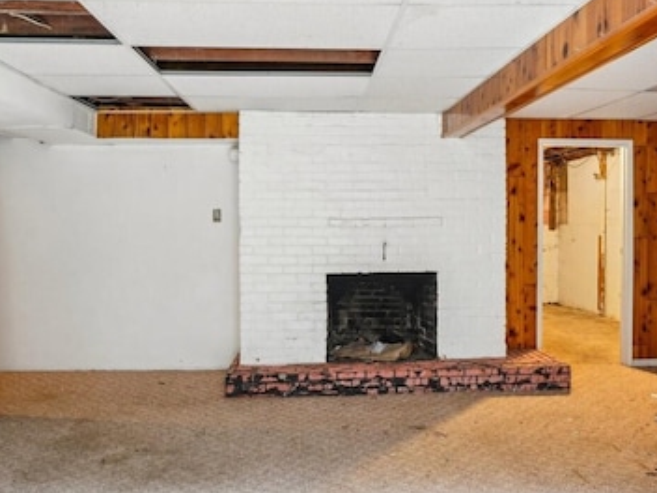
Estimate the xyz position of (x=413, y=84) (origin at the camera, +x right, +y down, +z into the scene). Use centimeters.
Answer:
(56, -105, 380)

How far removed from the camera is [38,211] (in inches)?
209

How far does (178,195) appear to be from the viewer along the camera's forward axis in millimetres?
5294

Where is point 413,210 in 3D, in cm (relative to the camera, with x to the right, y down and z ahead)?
(71, -30, 489)

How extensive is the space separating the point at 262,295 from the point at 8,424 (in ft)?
6.31

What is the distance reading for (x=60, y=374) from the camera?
5.21 metres

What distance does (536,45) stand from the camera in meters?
2.87

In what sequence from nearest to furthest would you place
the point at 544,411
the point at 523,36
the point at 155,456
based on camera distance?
1. the point at 523,36
2. the point at 155,456
3. the point at 544,411

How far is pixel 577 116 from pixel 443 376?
2536 millimetres

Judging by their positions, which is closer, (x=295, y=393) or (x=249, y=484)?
(x=249, y=484)

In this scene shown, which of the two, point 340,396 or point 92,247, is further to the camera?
point 92,247

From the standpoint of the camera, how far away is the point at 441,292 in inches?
193

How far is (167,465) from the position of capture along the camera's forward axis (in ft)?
10.7

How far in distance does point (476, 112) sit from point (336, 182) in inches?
55.0

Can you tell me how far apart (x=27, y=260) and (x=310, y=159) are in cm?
265

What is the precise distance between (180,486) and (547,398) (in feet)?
8.69

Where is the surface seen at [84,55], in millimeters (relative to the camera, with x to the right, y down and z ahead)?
(-1297, -1025, 3206)

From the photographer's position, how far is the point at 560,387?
4462 millimetres

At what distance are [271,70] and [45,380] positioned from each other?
129 inches

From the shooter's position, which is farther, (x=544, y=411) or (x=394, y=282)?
(x=394, y=282)

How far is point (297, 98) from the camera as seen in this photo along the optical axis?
14.1 feet

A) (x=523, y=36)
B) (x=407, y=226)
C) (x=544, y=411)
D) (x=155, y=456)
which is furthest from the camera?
(x=407, y=226)

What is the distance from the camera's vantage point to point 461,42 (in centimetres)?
286
